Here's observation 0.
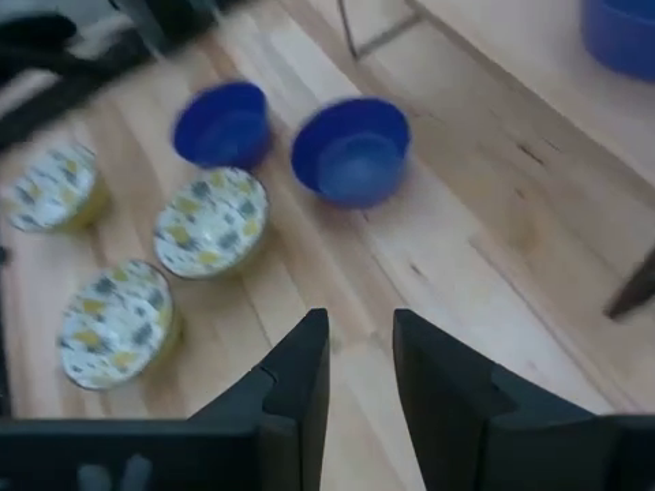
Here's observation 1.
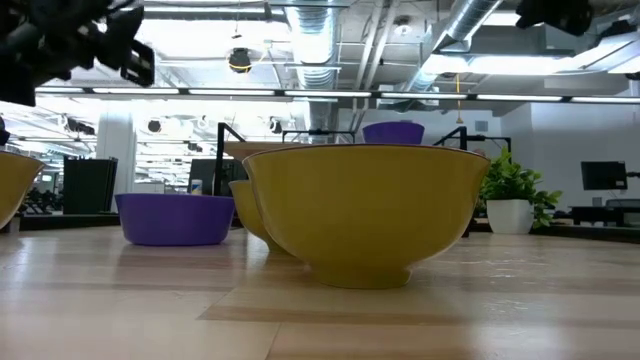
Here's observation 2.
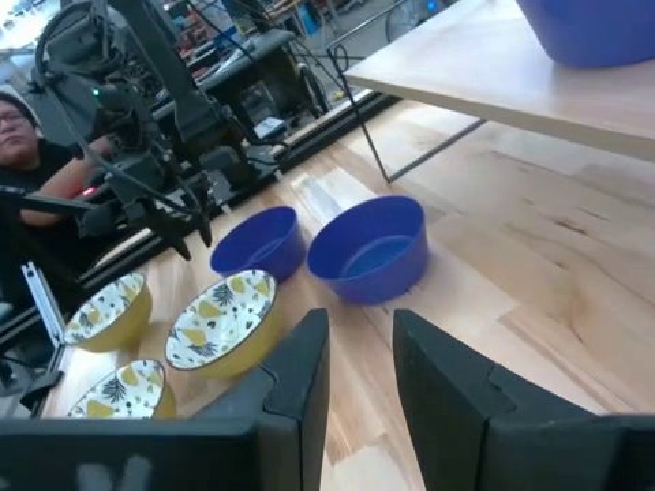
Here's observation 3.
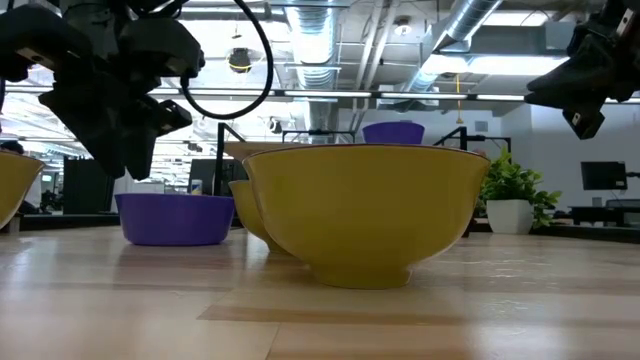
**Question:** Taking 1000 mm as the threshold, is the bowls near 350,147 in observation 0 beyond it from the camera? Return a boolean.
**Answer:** false

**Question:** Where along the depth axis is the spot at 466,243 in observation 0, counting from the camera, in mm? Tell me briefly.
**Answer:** Its depth is about 402 mm.

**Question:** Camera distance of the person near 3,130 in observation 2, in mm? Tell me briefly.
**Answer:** I'd say 1228 mm.

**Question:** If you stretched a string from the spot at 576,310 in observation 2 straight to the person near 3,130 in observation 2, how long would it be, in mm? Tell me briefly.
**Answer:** Roughly 1479 mm.

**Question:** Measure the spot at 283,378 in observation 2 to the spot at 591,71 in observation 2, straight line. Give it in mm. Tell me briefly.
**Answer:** I get 248 mm.

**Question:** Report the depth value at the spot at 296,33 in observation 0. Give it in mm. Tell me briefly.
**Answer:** 615 mm from the camera.

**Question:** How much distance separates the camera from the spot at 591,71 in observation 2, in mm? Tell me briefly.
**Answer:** Roughly 235 mm.

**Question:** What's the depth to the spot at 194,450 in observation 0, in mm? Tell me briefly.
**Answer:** 35 mm.

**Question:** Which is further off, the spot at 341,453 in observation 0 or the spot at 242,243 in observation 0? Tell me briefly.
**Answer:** I'd go with the spot at 242,243 in observation 0.

